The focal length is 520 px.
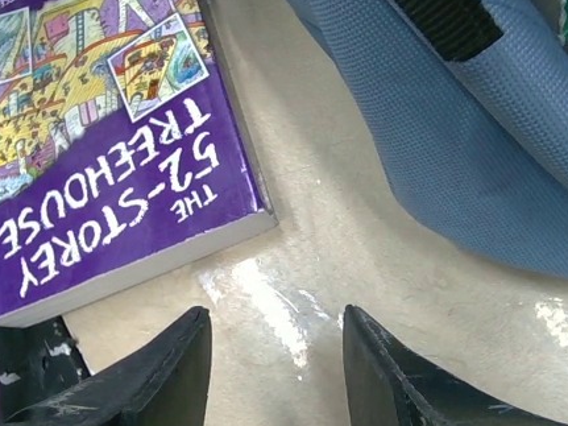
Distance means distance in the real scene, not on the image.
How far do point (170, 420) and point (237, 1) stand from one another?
0.686 feet

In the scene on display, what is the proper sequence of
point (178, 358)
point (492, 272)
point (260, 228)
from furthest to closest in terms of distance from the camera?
point (260, 228) → point (492, 272) → point (178, 358)

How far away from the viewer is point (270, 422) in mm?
190

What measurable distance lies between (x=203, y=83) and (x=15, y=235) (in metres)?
0.106

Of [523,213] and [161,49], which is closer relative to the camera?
[523,213]

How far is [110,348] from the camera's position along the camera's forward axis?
0.728 feet

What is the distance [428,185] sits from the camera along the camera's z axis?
0.510 feet

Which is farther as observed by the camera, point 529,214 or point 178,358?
point 529,214

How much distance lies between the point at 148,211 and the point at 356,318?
0.112 m

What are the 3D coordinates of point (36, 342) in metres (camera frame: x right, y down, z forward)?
(-0.114, 0.059, 0.232)

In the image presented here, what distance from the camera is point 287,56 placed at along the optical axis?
0.234 metres

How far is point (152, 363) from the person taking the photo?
9.7cm

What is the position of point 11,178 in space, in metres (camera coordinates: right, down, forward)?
(-0.125, -0.016, 0.237)

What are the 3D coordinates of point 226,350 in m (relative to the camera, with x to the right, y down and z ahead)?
(-0.023, 0.055, 0.204)

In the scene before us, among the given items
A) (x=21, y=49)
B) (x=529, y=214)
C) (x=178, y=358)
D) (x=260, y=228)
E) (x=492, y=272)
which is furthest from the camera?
(x=21, y=49)

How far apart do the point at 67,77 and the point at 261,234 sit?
120 mm

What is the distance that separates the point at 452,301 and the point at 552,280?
0.109 feet

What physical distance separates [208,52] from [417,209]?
0.117m

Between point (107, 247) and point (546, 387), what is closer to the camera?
point (546, 387)

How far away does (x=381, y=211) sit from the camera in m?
0.200

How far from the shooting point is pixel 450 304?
182 mm

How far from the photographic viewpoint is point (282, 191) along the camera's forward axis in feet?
0.708

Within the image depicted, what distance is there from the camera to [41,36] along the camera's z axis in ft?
0.845
